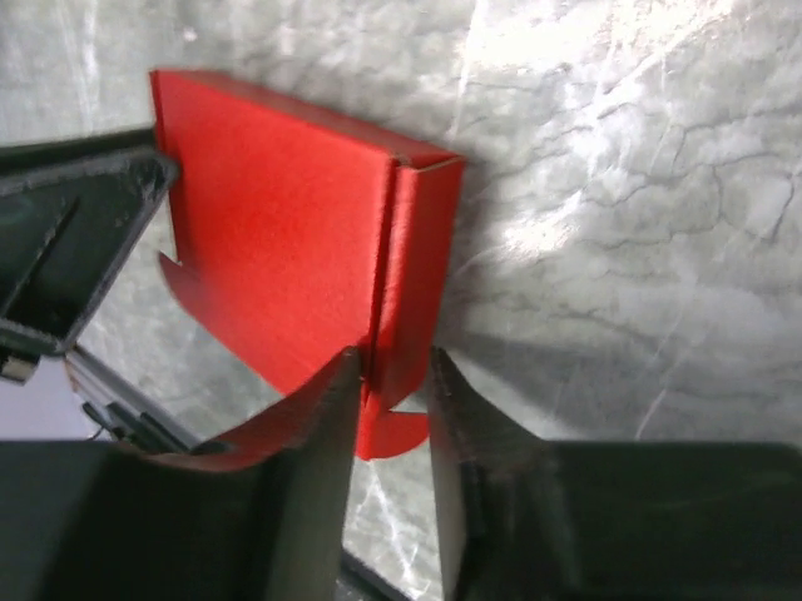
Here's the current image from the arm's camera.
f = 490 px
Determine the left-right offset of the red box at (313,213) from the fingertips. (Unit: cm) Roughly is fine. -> 2 cm to the left to line up with the red box at (313,213).
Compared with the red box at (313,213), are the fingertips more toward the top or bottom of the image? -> The fingertips are closer to the bottom edge than the red box at (313,213).
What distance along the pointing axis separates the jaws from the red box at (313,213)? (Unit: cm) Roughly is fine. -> 3 cm more.
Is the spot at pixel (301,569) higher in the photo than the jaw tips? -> No.
